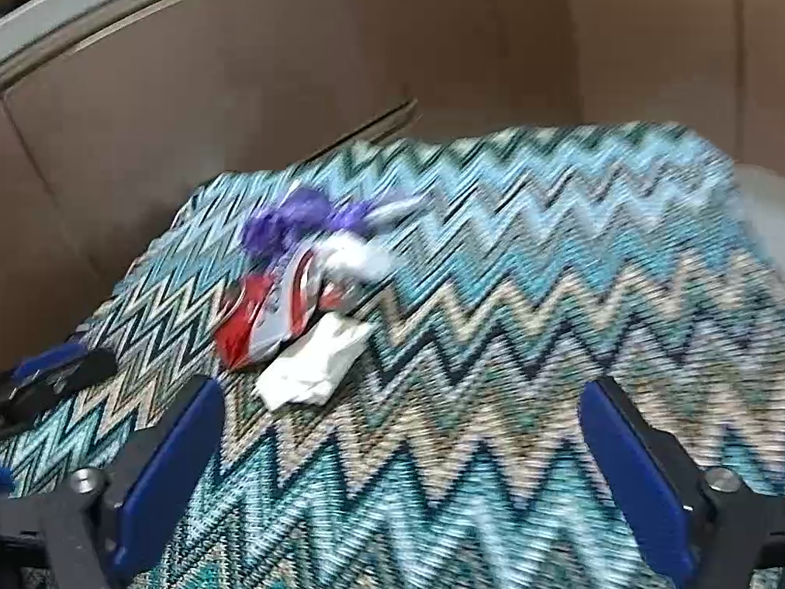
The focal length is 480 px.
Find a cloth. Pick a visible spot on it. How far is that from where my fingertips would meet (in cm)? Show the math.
Where the fingertips would meet: at (406, 382), depth ≈ 12.9 cm
Cloth: at (309, 370), depth ≈ 27.8 cm
Ahead = object depth − fingertip depth = 27.8 − 12.9 = 14.9 cm
Right of the fingertips ≈ -5.8 cm
Down from the fingertips ≈ 3.6 cm
Total distance = √(ahead² + right² + down²) = √(14.9² + (-5.8)² + 3.6²) = 16.4 cm
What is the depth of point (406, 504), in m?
0.210
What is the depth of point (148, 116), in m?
0.521
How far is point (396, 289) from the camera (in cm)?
34.2
